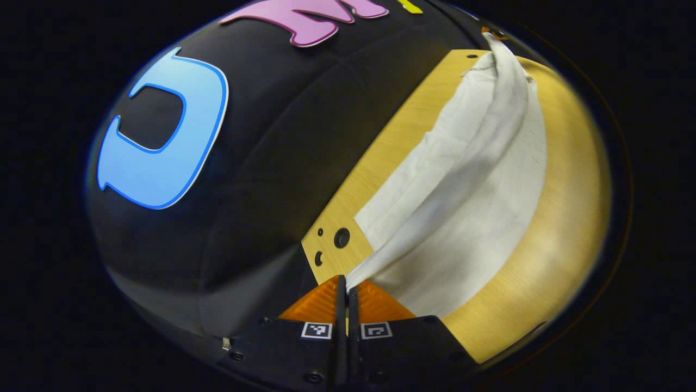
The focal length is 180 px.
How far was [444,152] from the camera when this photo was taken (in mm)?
280

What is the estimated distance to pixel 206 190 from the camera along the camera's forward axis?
22.2 cm

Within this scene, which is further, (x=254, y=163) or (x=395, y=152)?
(x=395, y=152)

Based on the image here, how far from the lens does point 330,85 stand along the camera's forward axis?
251 mm

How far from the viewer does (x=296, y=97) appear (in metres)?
0.235

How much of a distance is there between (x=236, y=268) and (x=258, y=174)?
0.956ft

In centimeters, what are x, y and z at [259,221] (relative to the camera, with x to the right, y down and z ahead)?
(-19.0, 5.6, 33.6)

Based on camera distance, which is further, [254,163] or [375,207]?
[375,207]

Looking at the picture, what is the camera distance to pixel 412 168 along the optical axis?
324mm

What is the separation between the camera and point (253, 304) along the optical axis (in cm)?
35.8

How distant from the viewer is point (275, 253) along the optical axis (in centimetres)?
42.3

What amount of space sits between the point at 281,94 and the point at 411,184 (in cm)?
29.3

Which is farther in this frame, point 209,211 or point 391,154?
point 391,154

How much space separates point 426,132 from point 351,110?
172 mm

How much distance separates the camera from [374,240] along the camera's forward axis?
0.315m

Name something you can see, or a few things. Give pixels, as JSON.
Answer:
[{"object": "bare light-wood table", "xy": [565, 239]}, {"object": "trousers", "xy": [467, 217]}]

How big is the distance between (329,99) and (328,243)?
1.185 feet

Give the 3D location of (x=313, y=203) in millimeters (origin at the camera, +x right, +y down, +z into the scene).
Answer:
(-86, 14, 421)
